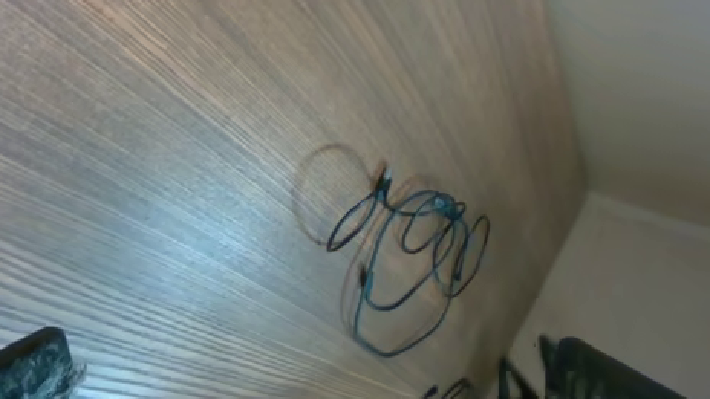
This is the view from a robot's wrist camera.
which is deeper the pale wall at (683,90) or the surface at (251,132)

pale wall at (683,90)

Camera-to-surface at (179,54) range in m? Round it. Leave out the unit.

0.29

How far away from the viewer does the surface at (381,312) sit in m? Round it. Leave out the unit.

0.57

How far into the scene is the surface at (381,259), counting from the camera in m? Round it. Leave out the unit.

0.53

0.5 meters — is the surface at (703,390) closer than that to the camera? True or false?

false

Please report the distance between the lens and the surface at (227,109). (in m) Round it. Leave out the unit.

0.33

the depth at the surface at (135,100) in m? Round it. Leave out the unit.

0.28

